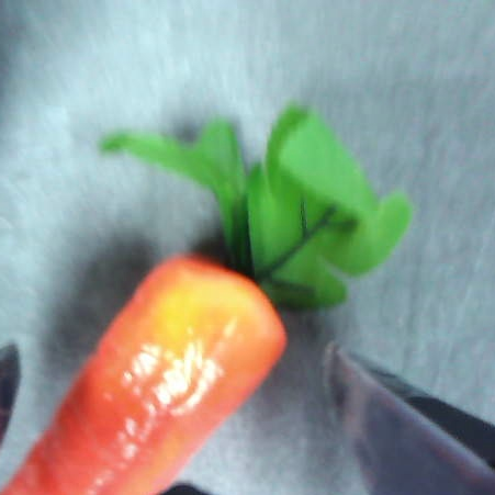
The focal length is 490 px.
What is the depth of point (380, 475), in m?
0.11
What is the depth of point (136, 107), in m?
0.17
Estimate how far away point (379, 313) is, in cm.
14.4
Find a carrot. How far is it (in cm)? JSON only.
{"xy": [146, 402], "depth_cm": 11.6}
